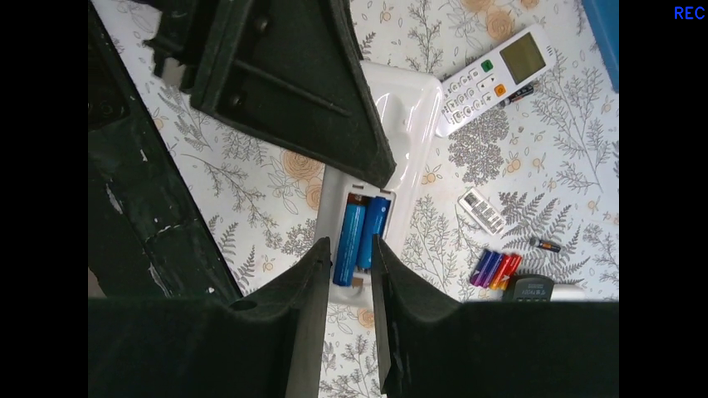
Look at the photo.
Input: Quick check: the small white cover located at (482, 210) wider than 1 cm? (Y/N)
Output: Y
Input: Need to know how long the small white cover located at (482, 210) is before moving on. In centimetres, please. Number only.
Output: 5.8
